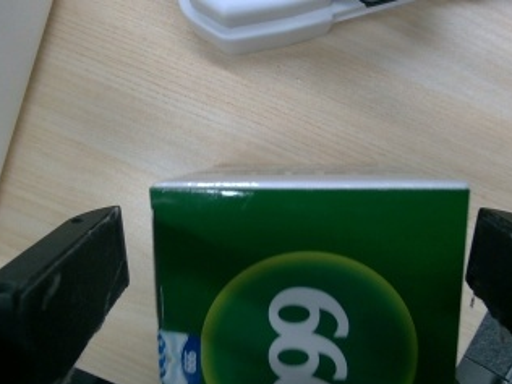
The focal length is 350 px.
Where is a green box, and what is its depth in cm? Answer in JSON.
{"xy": [310, 284], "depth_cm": 8.5}
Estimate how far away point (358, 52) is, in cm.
15.1
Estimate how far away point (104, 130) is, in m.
0.16
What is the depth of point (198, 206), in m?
0.08
